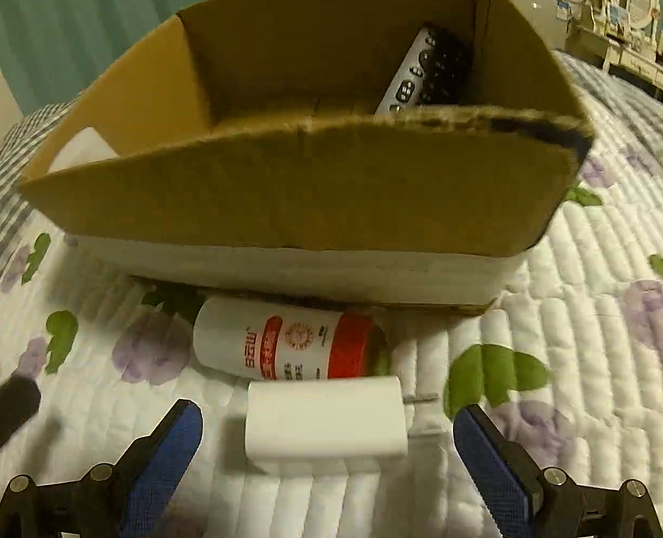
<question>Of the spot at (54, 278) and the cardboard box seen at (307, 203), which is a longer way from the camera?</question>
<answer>spot at (54, 278)</answer>
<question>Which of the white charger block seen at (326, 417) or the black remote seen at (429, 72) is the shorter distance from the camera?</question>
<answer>white charger block</answer>
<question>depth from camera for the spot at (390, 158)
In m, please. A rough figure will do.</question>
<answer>0.07</answer>
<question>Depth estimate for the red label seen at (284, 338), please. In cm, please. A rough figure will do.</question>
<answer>12</answer>
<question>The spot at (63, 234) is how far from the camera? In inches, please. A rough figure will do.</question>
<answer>8</answer>
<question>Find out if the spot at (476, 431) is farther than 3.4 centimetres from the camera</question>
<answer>Yep.</answer>
